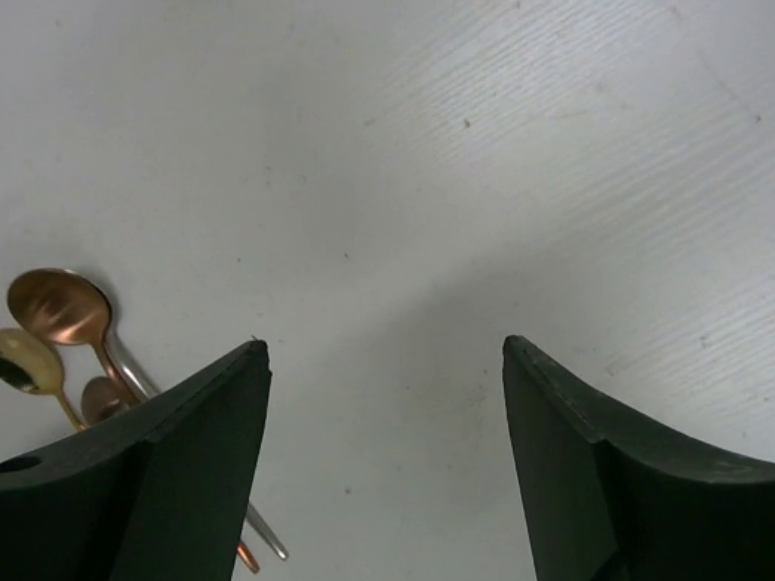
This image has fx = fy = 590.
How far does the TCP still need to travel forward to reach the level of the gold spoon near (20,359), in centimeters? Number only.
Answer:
9.5
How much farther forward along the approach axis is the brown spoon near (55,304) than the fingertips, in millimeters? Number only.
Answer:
106
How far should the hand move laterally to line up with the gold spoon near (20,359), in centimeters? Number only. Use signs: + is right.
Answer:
-21.4
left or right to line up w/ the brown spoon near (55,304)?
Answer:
left
